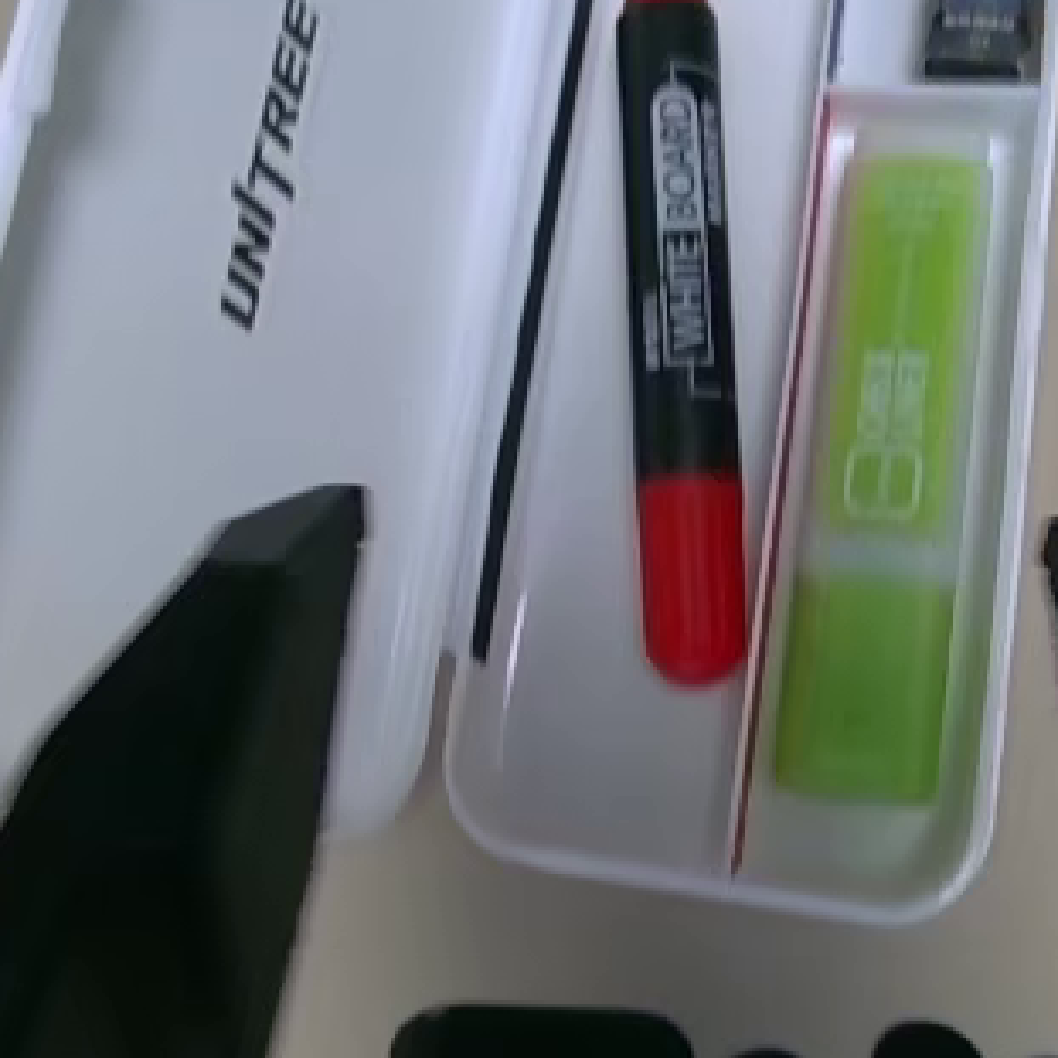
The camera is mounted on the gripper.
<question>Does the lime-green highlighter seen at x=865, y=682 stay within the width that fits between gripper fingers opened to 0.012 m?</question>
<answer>Nope</answer>
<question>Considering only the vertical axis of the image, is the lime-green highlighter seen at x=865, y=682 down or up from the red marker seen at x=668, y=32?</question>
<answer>Down</answer>
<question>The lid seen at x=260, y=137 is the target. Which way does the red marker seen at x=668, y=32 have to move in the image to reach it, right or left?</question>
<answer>Left</answer>
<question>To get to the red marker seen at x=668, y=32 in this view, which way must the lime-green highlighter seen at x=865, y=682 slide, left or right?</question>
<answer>Left</answer>
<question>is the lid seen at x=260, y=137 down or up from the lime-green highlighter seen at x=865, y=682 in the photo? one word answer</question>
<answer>Up</answer>
